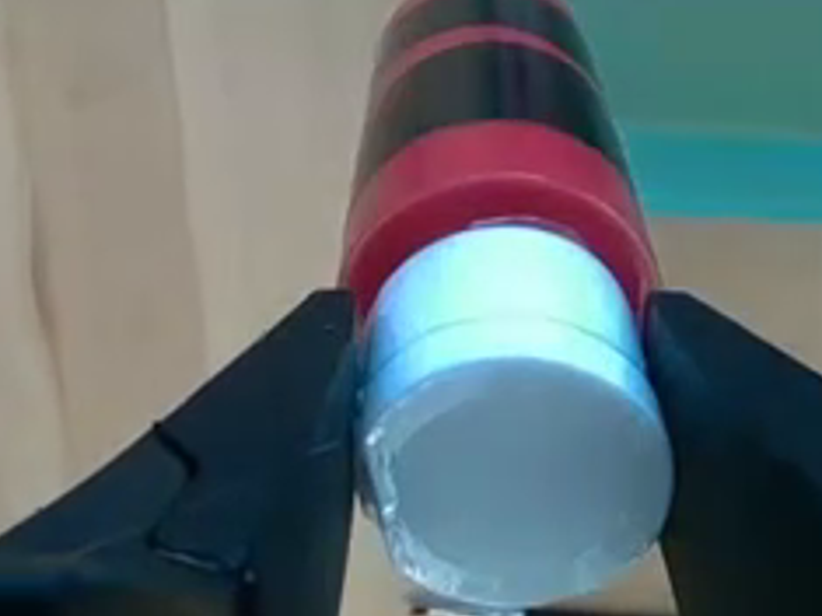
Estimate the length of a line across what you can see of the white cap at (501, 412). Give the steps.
Actual size ≈ 3.2 cm
Endpoints: (454, 235), (551, 600)
Size in the image = √((551 − 454)² + (600 − 235)²) = 378 px
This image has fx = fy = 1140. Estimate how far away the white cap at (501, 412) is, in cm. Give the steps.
Distance = focal length × actual size ÷ size in the image = 1140 × 3.2 ÷ 378 = 9.7 cm
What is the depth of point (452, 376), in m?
0.089
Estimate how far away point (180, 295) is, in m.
0.346
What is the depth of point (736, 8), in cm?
31.8
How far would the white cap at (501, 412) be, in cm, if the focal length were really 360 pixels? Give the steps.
Distance = focal length × actual size ÷ size in the image = 360 × 3.2 ÷ 378 = 3.0 cm
